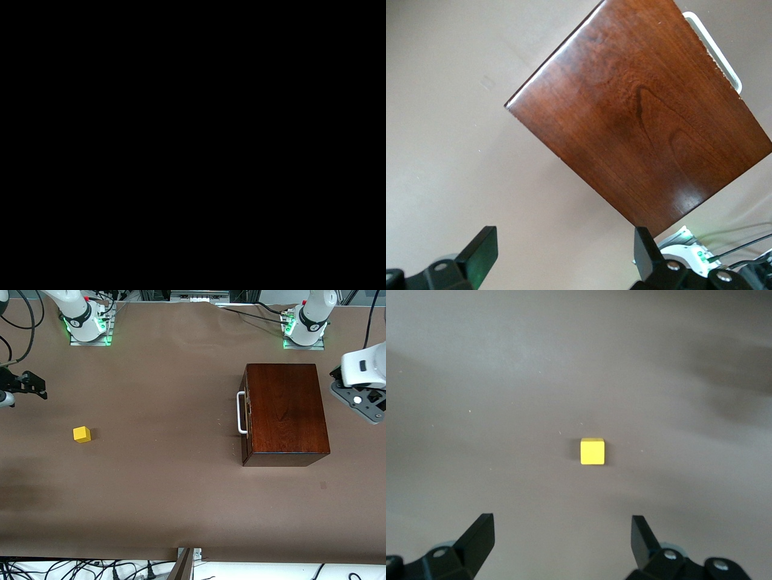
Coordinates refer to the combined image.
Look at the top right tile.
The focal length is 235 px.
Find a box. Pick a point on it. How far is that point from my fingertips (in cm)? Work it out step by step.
Where the fingertips would meet: pixel (566, 236), depth ≈ 16.4 cm
Box: pixel (645, 115), depth ≈ 34.0 cm
Ahead = object depth − fingertip depth = 34.0 − 16.4 = 17.6 cm
Right of the fingertips ≈ 10.5 cm
Down from the fingertips ≈ -11.0 cm
Total distance = √(ahead² + right² + down²) = √(17.6² + 10.5² + (-11.0)²) = 23.3 cm
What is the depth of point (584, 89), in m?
0.33
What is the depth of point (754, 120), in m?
0.35
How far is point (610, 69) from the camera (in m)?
0.32
